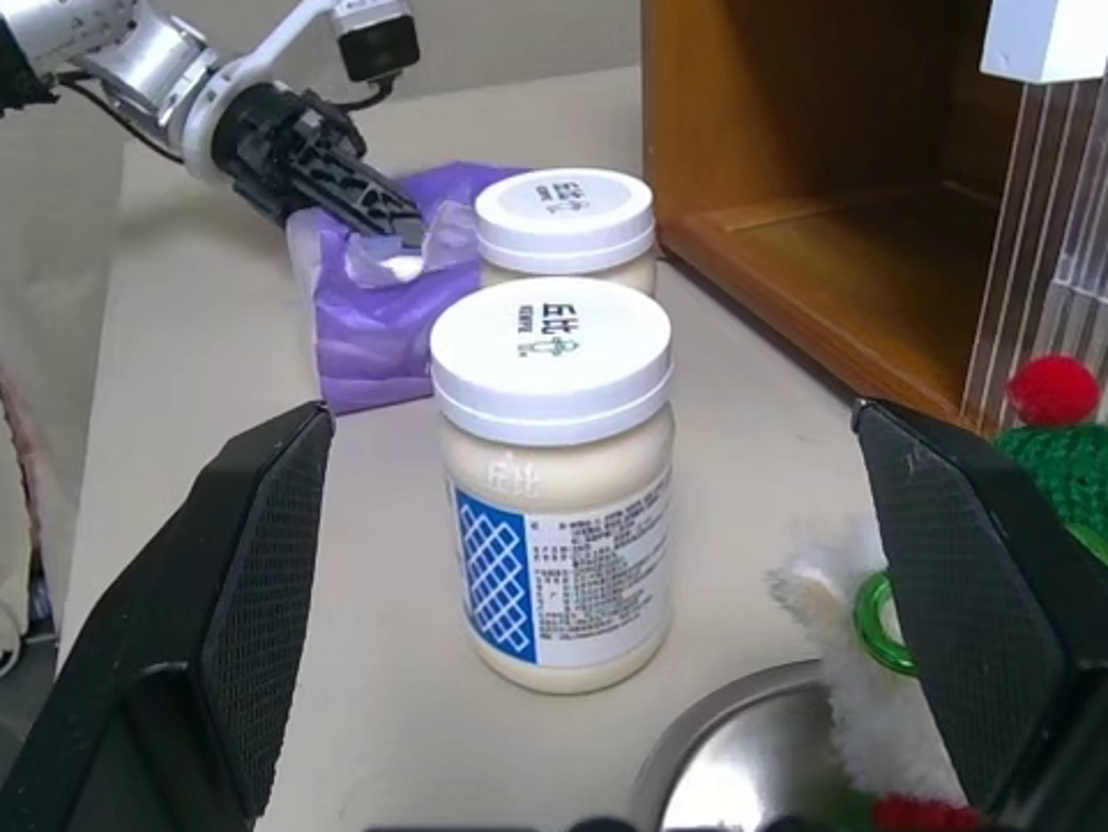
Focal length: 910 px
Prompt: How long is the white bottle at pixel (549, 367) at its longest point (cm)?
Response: 10.6 cm

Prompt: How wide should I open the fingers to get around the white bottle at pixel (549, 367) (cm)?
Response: 5.1 cm

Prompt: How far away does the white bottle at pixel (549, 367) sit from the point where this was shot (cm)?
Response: 20.0 cm

